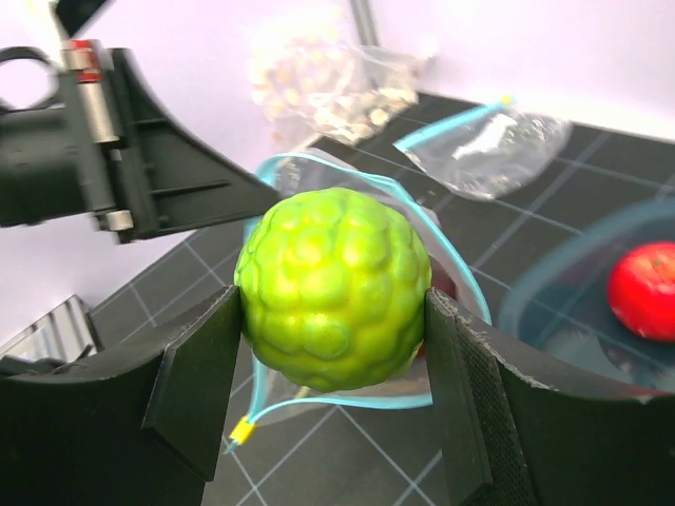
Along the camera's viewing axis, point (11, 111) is 198 mm out.
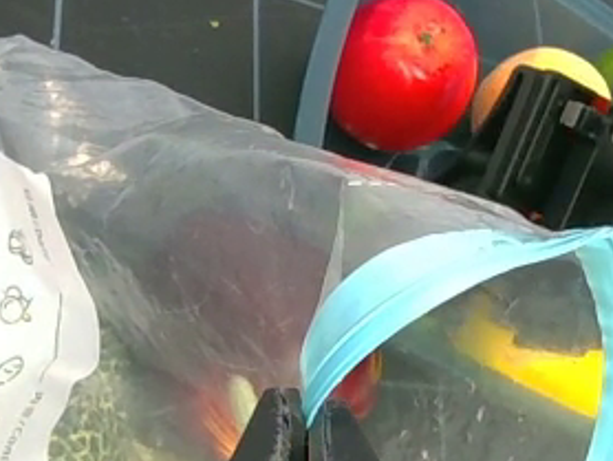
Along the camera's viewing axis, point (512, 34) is 496 mm out.
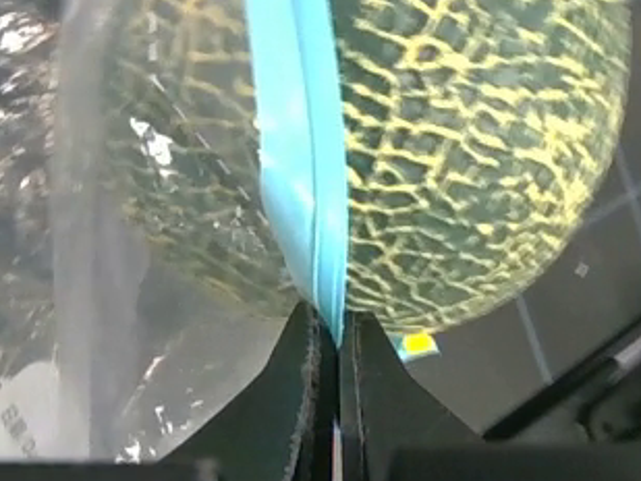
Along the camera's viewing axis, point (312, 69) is 120 mm out.
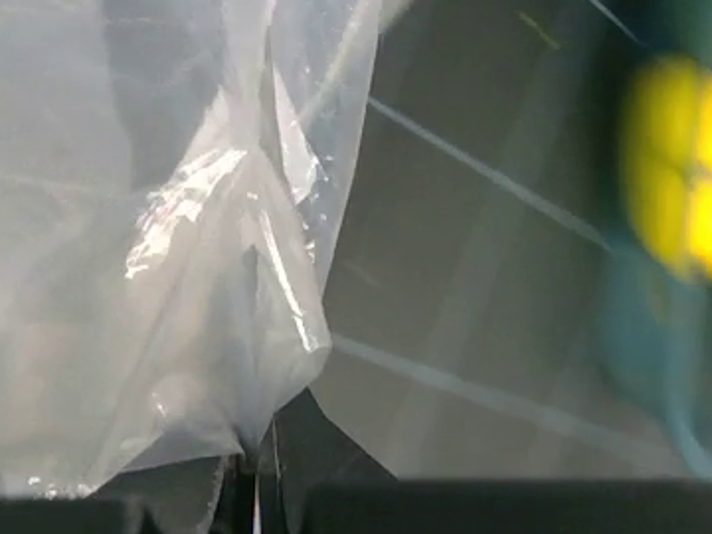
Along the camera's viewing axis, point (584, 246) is 455 mm out.
